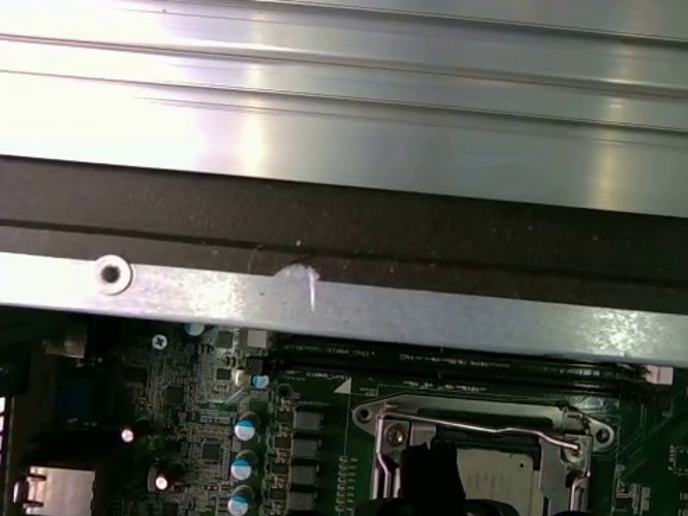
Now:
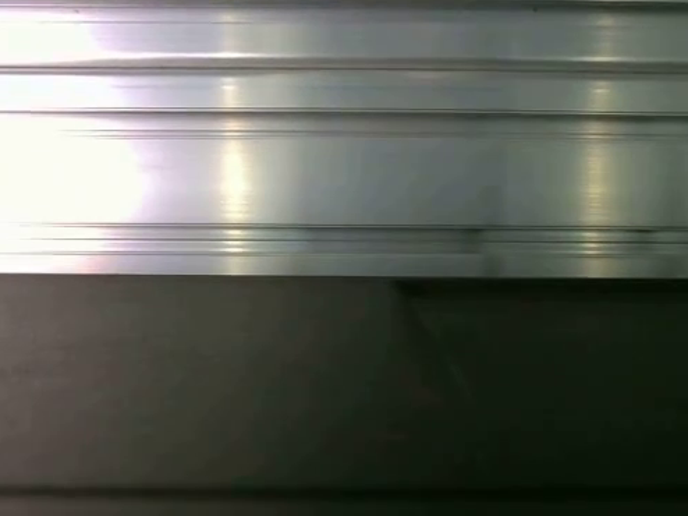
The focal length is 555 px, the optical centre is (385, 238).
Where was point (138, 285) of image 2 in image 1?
hidden
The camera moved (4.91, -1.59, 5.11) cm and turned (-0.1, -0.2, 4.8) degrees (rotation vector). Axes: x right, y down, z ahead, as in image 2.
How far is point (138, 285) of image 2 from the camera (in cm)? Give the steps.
Same point in image 1: hidden, so can't triangulate
Depth by eye ≈ 23.6 cm
